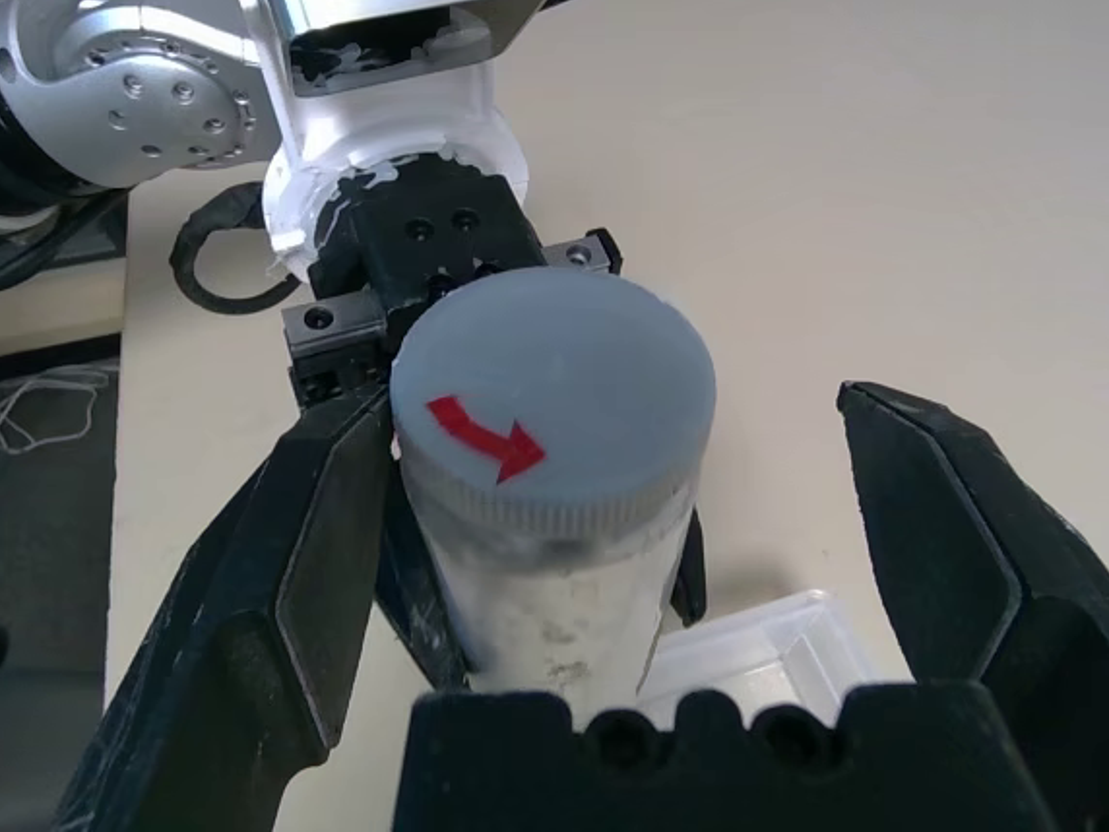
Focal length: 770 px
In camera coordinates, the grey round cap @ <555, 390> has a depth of 11 cm.
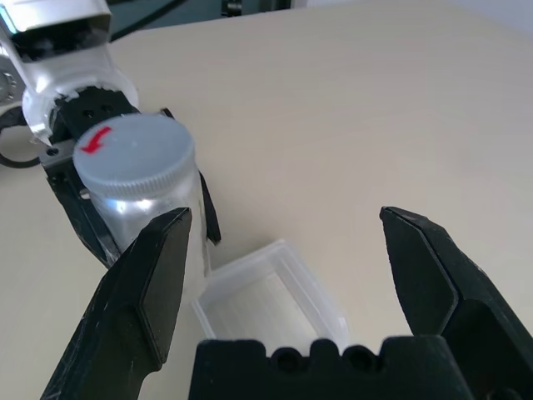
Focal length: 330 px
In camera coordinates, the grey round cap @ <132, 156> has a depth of 14 cm.
